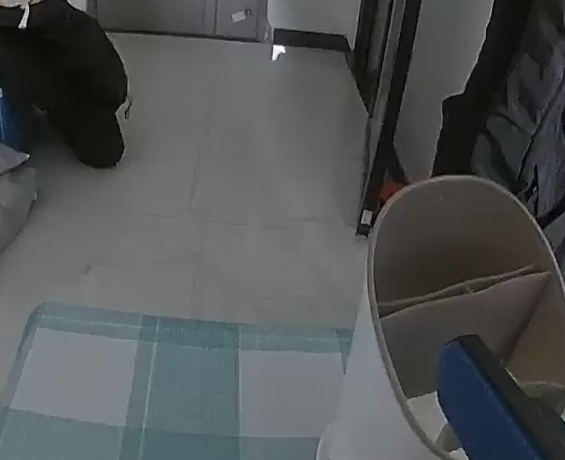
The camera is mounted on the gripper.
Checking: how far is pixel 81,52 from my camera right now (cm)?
115.8 cm

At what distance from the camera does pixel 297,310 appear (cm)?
103.2 cm

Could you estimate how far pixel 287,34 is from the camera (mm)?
2411 mm

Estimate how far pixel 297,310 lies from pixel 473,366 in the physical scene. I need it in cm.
94.0 cm

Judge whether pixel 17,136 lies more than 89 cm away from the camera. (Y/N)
Y

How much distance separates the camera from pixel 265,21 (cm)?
238.5 cm

